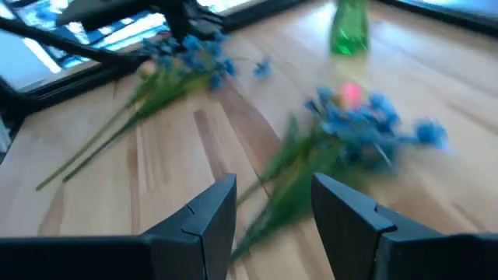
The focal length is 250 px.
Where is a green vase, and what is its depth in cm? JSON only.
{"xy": [350, 22], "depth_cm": 37.8}
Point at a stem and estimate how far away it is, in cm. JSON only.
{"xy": [121, 111], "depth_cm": 42.8}
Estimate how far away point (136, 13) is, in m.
0.767
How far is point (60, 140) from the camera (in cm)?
41.1
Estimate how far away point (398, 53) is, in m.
0.364
